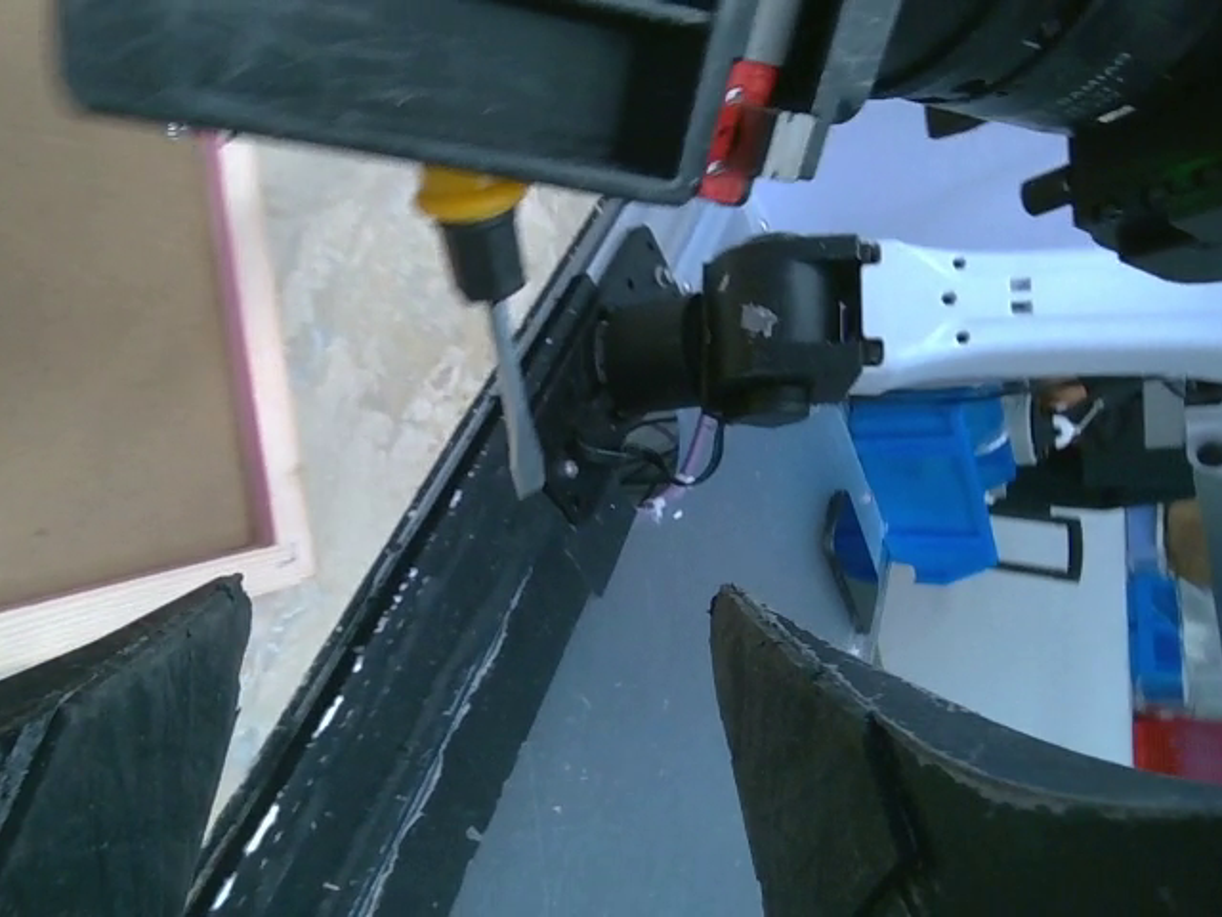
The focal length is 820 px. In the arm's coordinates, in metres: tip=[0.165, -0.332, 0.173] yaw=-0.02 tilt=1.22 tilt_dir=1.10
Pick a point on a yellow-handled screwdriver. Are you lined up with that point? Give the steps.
Yellow-handled screwdriver: at (468, 201)
Spot straight below the gripper: (99, 599)
Gap right in the image ≈ -0.022 m (as if seen from straight overhead; perspective puts the point's pixel right of the landing spot)
Gap up in the image ≈ 0.063 m
Image right, in the arm's axes = (cos(yaw), sin(yaw)) = (cos(-0.02), sin(-0.02)) = (1.000, -0.020)
Image up, in the arm's axes = (-sin(yaw), cos(yaw)) = (0.020, 1.000)
Move = gap right × image right + gap up × image up = -0.022 × (1.000, -0.020) + 0.063 × (0.020, 1.000) = (-0.021, 0.063) m
Goal = tip + move = (0.165, -0.332) + (-0.021, 0.063) = (0.144, -0.269) m
Distance to move = √((-0.021)² + 0.063²) = 0.066 m
Lined up (within 0.02 m)? 0.066 ≥ 0.02, so no
